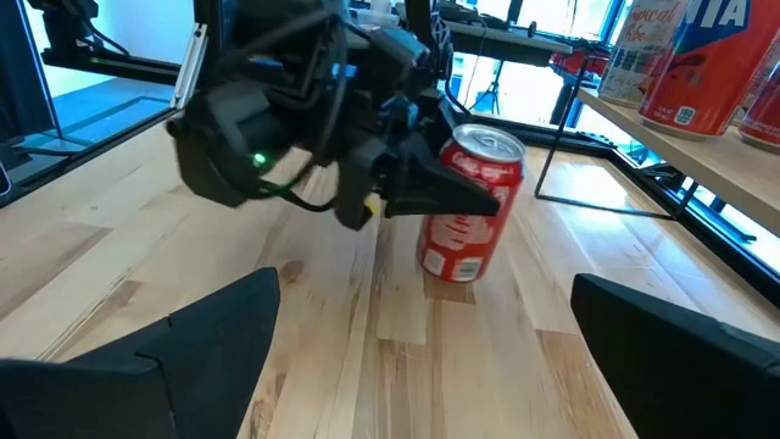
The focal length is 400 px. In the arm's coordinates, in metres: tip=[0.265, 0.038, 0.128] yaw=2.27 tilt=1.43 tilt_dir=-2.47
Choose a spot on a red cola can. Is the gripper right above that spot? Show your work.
Red cola can: at (759, 128)
Spot straight below the gripper: below the image
Offset right in the image ≈ 0.290 m
Offset up in the image ≈ 0.237 m
Image right, in the arm's axes = (cos(yaw), sin(yaw)) = (cos(2.27), sin(2.27)) = (-0.644, 0.765)
Image up, in the arm's axes = (-sin(yaw), cos(yaw)) = (-0.765, -0.644)
Move = offset right × image right + offset up × image up = 0.290 × (-0.644, 0.765) + 0.237 × (-0.765, -0.644) = (-0.368, 0.069) m
New position = tip + move = (0.265, 0.038) + (-0.368, 0.069) = (-0.103, 0.107) m
Length of the move = √((-0.368)² + 0.069²) = 0.374 m
Lined up (within 0.02 m)? 0.374 ≥ 0.02, so no
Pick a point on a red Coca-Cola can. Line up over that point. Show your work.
Red Coca-Cola can: at (483, 153)
Spot straight below the gripper: below the image
Offset right in the image ≈ 0.054 m
Offset up in the image ≈ 0.186 m
Image right, in the arm's axes = (cos(yaw), sin(yaw)) = (cos(2.27), sin(2.27)) = (-0.644, 0.765)
Image up, in the arm's axes = (-sin(yaw), cos(yaw)) = (-0.765, -0.644)
Move = offset right × image right + offset up × image up = 0.054 × (-0.644, 0.765) + 0.186 × (-0.765, -0.644) = (-0.177, -0.078) m
New position = tip + move = (0.265, 0.038) + (-0.177, -0.078) = (0.088, -0.040) m
Length of the move = √((-0.177)² + (-0.078)²) = 0.193 m
Already lined up (within 0.02 m)? 0.193 ≥ 0.02, so no
